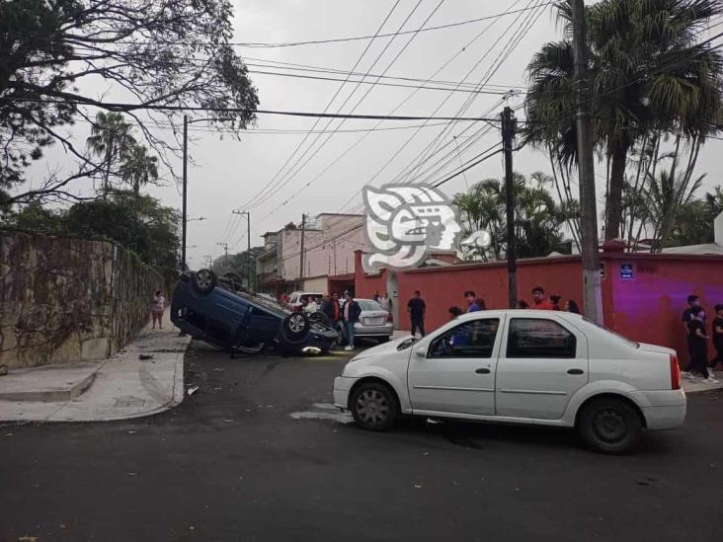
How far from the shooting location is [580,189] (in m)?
11.5

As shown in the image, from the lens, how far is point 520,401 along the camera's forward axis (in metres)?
6.25

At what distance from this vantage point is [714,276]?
526 inches

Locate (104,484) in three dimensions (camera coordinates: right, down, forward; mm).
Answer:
(-2157, 1788, 4918)

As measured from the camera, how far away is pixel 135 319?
19.3m

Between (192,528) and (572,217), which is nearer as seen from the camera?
(192,528)

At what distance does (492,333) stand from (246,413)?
12.0 feet

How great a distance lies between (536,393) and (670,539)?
7.58ft

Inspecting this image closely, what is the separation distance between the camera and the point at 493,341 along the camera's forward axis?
6.49 metres

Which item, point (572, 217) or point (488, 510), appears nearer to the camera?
point (488, 510)

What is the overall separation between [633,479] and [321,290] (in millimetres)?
41151

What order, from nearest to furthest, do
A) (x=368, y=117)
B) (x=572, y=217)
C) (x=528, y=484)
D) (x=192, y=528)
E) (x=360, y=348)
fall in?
1. (x=192, y=528)
2. (x=528, y=484)
3. (x=368, y=117)
4. (x=360, y=348)
5. (x=572, y=217)

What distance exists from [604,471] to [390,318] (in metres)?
12.8

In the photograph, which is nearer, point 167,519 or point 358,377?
point 167,519

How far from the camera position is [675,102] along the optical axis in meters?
13.9

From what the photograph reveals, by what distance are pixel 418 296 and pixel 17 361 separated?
419 inches

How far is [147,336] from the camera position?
19188mm

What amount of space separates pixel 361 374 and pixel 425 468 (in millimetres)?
1699

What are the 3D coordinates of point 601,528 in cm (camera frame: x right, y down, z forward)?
(168, 181, 411)

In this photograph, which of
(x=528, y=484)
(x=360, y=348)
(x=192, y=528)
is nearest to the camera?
(x=192, y=528)

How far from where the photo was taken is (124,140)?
1432 cm

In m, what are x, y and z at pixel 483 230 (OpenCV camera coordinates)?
(5.74, -1.91, 27.61)

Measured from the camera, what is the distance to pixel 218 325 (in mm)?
14539
